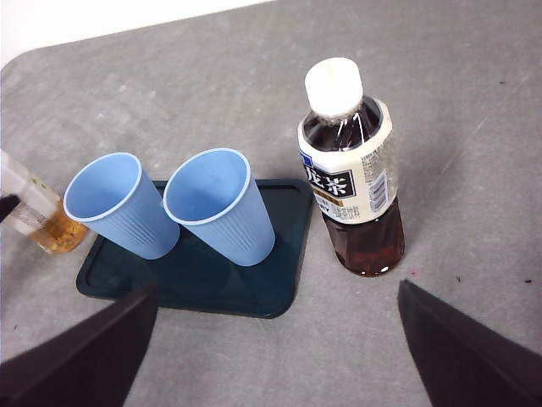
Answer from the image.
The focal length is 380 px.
**If someone looked at this image through the back of the sheet, on which side of the bottle near [345, 140] would they see the blue cup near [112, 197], right or left? Format: JSON**
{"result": "right"}

**Suppose a laser rangefinder on the camera measures both. Which reflection returns sooner, the blue cup or the bottle near [345, 140]? Format: JSON**
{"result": "the bottle"}

**Looking from the camera, should the label 'the bottle near [345, 140] is on the left of the blue cup' be rejected? Format: JSON**
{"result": "yes"}

**Adding atmospheric haze in post, where far objects fade toward gray, which of the bottle near [345, 140] or the blue cup would keep more of its original color? Format: JSON**
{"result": "the bottle"}

